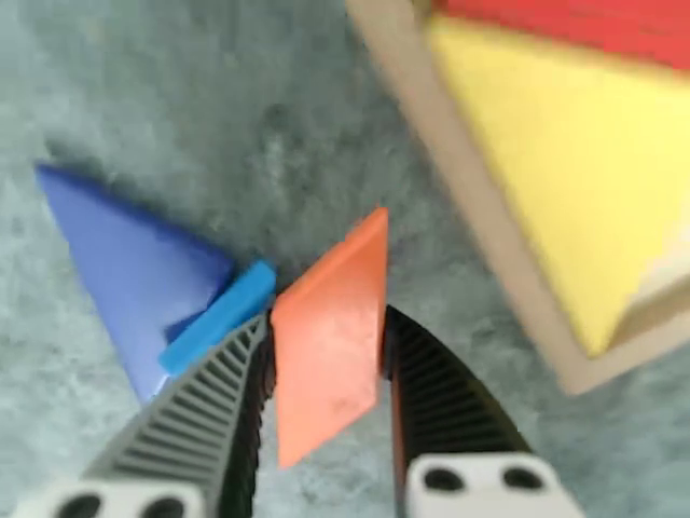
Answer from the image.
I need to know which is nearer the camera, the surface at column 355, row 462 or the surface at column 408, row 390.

The surface at column 408, row 390.

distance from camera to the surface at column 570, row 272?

Roughly 12.4 centimeters.

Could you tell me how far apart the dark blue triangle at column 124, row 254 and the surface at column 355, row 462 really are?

Roughly 9.9 centimeters.

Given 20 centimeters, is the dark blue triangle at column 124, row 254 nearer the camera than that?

Yes.

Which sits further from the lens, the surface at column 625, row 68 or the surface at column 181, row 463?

The surface at column 625, row 68.

